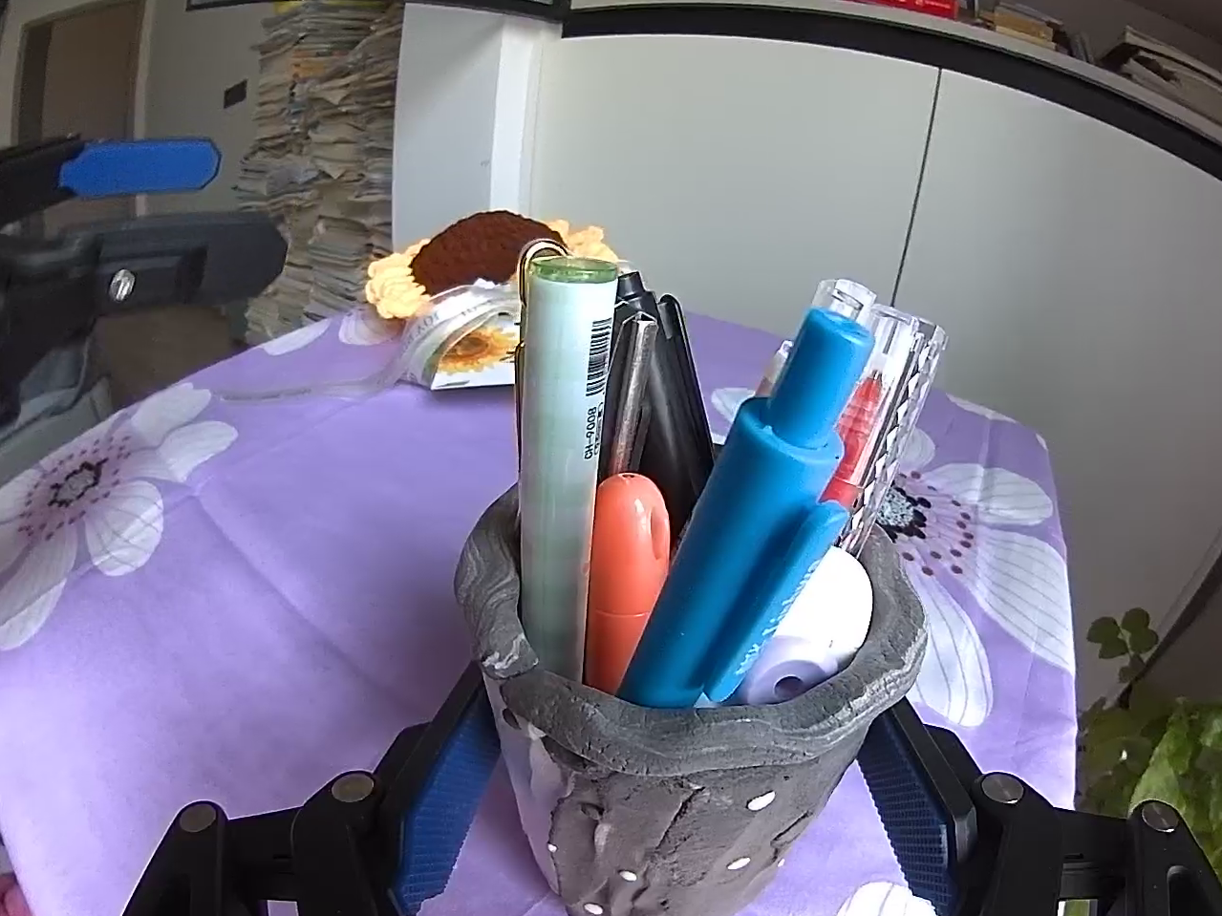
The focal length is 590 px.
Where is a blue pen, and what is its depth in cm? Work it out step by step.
Position in the image: (762, 528)
Endpoints: (703, 492), (827, 548)
Size in the image = √((827 − 703)² + (548 − 492)²) = 136 px
Actual size ≈ 1.4 cm
Distance = focal length × actual size ÷ size in the image = 590 × 1.4 ÷ 136 = 6.1 cm
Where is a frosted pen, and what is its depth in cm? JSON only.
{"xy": [567, 317], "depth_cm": 6.4}
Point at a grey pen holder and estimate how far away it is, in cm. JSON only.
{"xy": [656, 821], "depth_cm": 7.6}
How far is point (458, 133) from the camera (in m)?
0.674
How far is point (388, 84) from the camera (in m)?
0.750
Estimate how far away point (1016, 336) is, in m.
0.573
